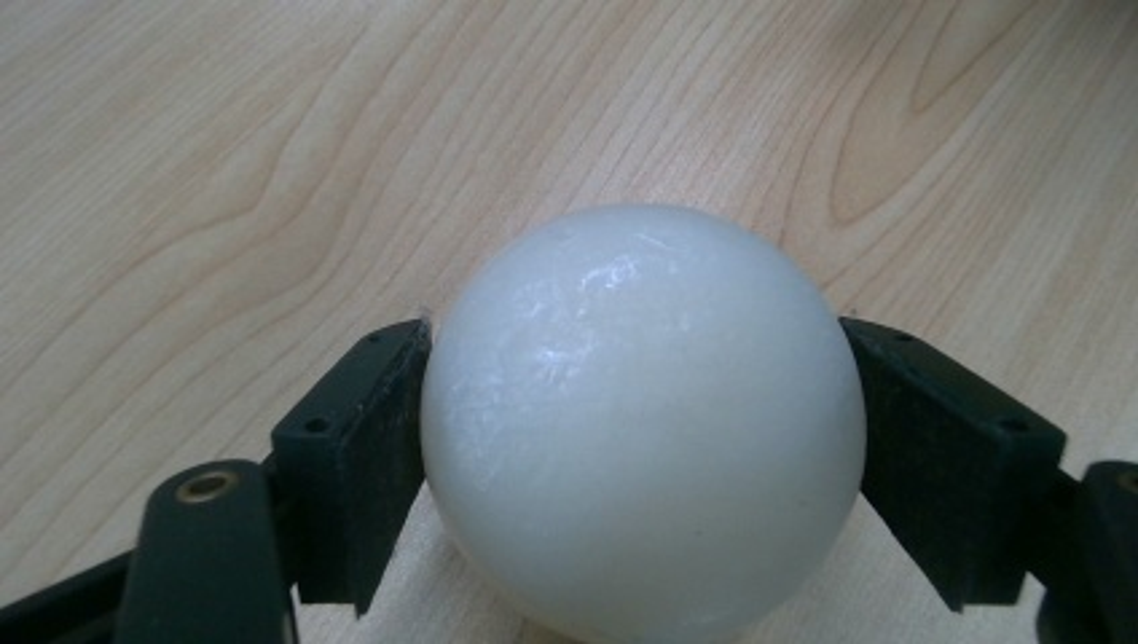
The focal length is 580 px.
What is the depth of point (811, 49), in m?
0.151
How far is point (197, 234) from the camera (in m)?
0.141
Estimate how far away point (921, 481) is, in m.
0.076
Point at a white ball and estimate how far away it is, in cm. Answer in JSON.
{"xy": [645, 414], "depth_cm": 7.1}
